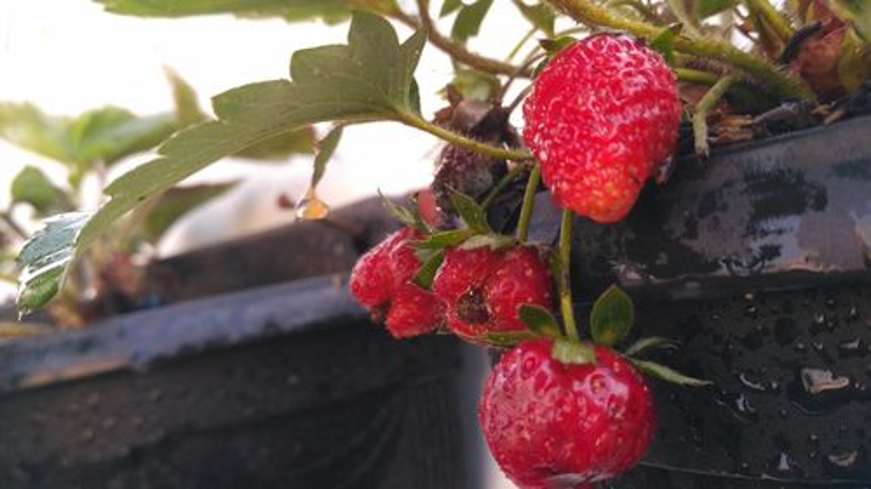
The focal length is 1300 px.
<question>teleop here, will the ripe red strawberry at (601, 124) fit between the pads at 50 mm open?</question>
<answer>yes</answer>
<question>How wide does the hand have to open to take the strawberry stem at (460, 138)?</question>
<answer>2 mm</answer>
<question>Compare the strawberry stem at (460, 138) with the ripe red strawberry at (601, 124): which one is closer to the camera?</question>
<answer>the ripe red strawberry</answer>
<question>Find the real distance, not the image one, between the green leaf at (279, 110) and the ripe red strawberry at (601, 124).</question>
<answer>61 mm</answer>
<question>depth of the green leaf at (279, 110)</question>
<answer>239 mm</answer>
